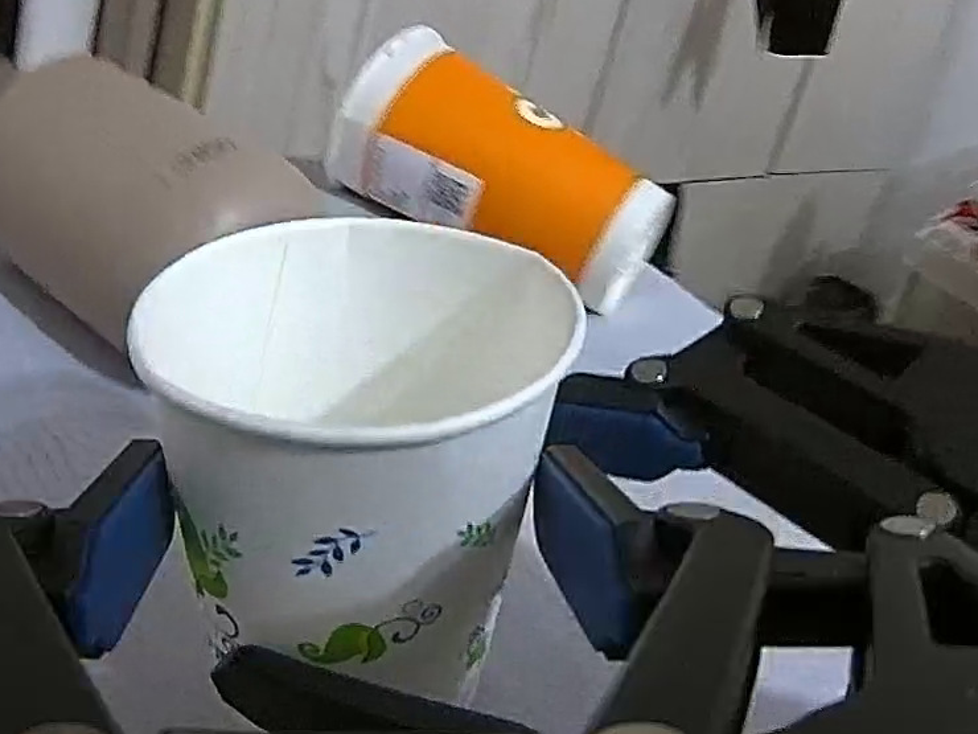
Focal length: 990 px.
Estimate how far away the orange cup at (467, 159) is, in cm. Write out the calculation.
Real size ≈ 14.4 cm
Edges: (352, 85), (639, 270)
Size in pixels = √((639 − 352)² + (270 − 85)²) = 341 px
Depth = focal length × real size / size in pixels = 990 × 14.4 / 341 = 41.8 cm
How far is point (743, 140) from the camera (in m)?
1.047
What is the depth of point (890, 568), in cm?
8.2
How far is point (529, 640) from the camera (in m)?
0.234
